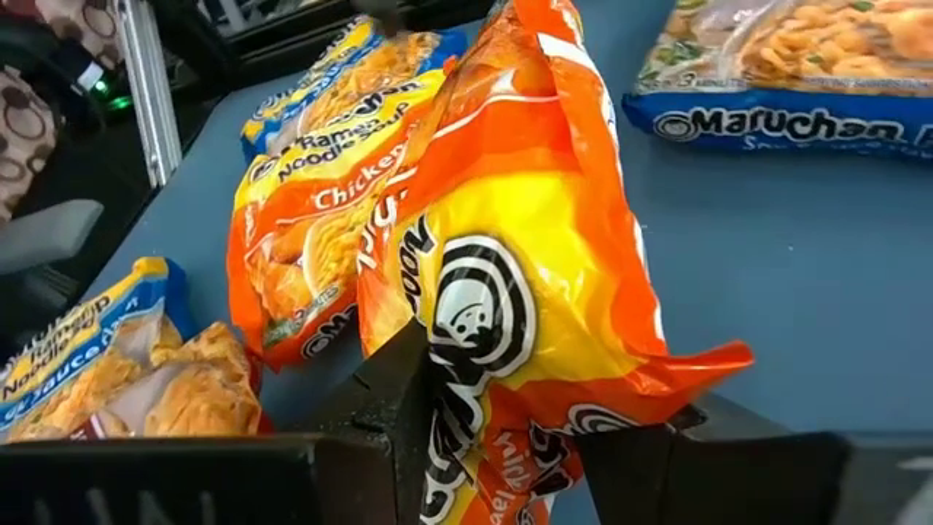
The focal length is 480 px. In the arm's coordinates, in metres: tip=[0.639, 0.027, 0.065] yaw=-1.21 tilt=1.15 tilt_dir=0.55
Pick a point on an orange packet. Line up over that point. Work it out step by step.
Orange packet: at (509, 277)
Spot straight below the gripper: (505, 341)
Offset right in the image ≈ 0.012 m
Offset up in the image ≈ -0.013 m (as if seen from straight overhead; perspective puts the point's pixel above the landing spot)
Image right, in the arm's axes = (cos(yaw), sin(yaw)) = (cos(-1.21), sin(-1.21)) = (0.353, -0.936)
Image up, in the arm's axes = (-sin(yaw), cos(yaw)) = (0.936, 0.353)
Move = offset right · image right + offset up · image up = 0.012 · (0.353, -0.936) + (-0.013) · (0.936, 0.353) = (-0.008, -0.016) m
Target = tip + move = (0.639, 0.027) + (-0.008, -0.016) = (0.631, 0.011) m
Distance to move = √((-0.008)² + (-0.016)²) = 0.018 m
Already lined up (within 0.02 m)? 0.018 < 0.02, so yes
